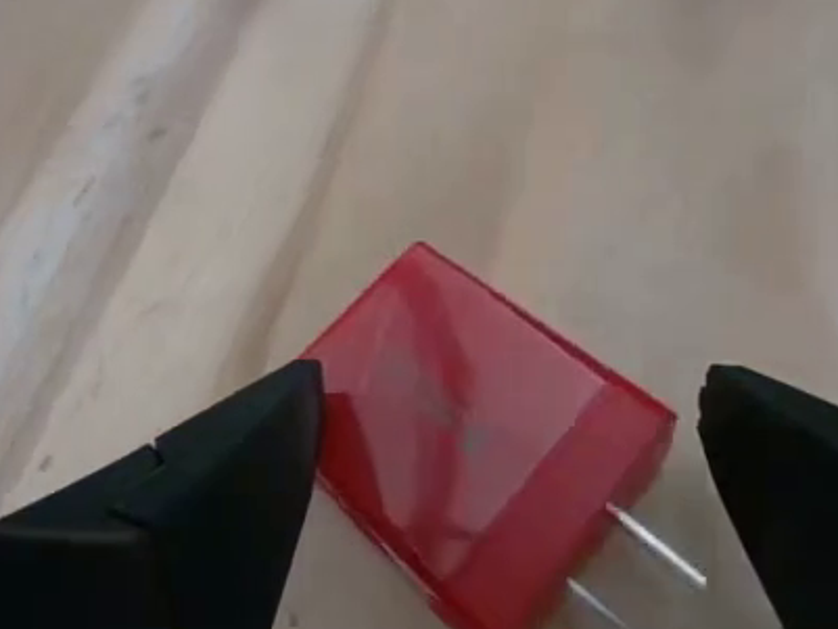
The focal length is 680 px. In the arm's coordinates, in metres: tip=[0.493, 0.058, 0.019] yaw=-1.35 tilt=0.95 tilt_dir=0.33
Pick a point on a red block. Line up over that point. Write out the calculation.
Red block: at (492, 435)
Going straight down, the gripper lands at: (507, 386)
Error right in the picture ≈ -0.002 m
Error up in the picture ≈ -0.011 m
Picture right, in the arm's axes = (cos(yaw), sin(yaw)) = (cos(-1.35), sin(-1.35)) = (0.219, -0.976)
Picture up, in the arm's axes = (-sin(yaw), cos(yaw)) = (0.976, 0.219)
Move = error right × picture right + error up × picture up = -0.002 × (0.219, -0.976) + (-0.011) × (0.976, 0.219) = (-0.011, 0.000) m
Goal = tip + move = (0.493, 0.058) + (-0.011, 0.000) = (0.482, 0.058) m
Distance to move = √((-0.011)² + 0.000²) = 0.011 m
Already lined up (within 0.02 m)? 0.011 < 0.02, so yes
